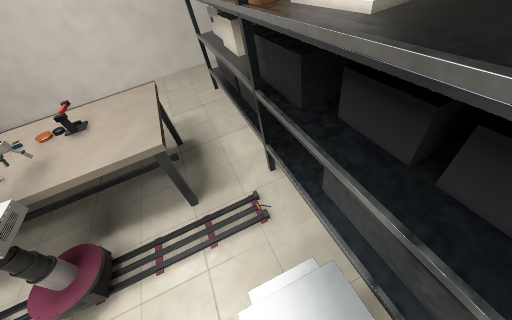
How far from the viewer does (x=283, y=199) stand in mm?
1842

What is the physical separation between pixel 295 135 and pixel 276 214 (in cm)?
87.8

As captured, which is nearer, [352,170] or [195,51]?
[352,170]

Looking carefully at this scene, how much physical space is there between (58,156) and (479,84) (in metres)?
2.156

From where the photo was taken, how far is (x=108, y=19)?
3.669 meters

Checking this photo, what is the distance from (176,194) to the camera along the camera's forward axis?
6.917 ft

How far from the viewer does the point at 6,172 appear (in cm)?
147.7

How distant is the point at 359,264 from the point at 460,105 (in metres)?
0.826

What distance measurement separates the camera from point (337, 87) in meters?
1.256

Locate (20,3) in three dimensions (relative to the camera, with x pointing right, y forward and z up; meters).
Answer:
(-3.654, 3.178, 2.428)

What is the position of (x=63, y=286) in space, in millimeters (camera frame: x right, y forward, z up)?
(-1270, 1351, -834)

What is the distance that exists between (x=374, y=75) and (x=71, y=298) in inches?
83.93

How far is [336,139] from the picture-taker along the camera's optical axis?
1028 mm

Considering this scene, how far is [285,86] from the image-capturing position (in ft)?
4.360

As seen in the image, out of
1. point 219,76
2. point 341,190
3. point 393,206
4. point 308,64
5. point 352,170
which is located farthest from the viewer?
point 219,76

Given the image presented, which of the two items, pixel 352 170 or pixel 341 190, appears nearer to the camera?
pixel 352 170

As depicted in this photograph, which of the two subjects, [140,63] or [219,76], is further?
[140,63]

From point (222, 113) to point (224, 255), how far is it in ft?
6.766

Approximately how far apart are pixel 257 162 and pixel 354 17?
5.319ft

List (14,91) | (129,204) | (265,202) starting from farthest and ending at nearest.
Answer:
(14,91) → (129,204) → (265,202)

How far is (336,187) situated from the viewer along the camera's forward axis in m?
1.242

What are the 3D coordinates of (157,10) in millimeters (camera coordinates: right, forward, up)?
(-1852, 3852, 2811)

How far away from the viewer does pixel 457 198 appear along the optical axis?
711mm
